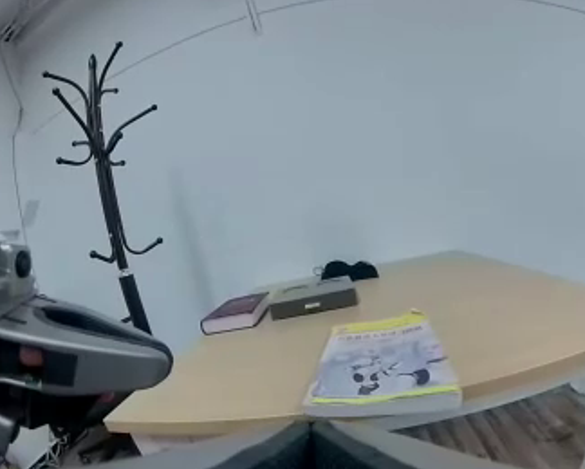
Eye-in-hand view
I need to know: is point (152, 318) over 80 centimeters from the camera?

yes

